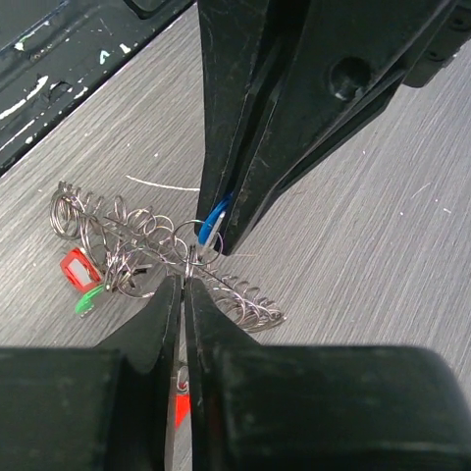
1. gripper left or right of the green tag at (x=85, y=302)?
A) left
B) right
B
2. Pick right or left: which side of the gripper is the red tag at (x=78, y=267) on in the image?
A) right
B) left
B
